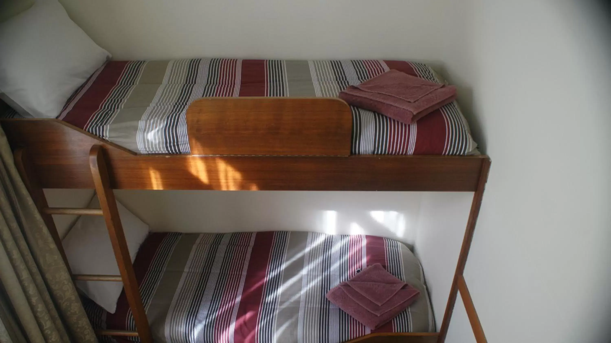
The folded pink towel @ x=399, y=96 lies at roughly 7 ft from the camera.
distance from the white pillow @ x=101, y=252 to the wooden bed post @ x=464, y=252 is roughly 6 ft
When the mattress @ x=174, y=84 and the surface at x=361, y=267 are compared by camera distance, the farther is the surface at x=361, y=267.
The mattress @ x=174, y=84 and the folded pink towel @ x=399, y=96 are 3 ft apart.
